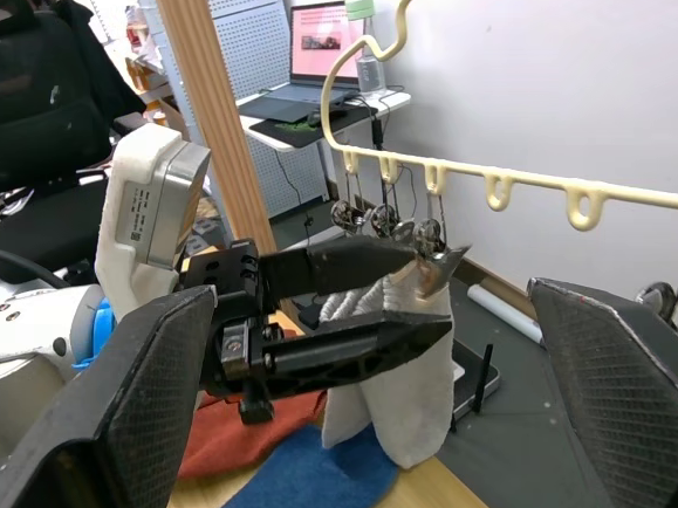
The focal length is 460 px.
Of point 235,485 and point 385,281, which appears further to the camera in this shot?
point 235,485

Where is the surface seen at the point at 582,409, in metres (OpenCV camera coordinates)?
(0.045, 0.029, 0.085)

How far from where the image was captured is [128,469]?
63 mm

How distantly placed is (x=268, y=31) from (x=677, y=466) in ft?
5.645

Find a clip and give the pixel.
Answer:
(429, 239)

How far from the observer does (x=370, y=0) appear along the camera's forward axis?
1.147m

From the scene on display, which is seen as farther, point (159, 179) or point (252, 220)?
point (252, 220)

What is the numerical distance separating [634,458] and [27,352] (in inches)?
8.75

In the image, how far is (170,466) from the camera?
77 mm

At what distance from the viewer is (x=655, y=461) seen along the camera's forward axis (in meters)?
0.066

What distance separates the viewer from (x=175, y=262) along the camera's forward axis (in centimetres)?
18.2

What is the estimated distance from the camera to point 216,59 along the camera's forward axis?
1.597ft

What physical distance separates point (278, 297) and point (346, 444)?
216mm

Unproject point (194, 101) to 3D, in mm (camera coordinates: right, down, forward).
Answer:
(-158, -168, 496)

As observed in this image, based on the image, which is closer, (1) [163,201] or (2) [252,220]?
(1) [163,201]

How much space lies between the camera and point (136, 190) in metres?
0.154

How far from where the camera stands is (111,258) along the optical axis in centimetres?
17.2
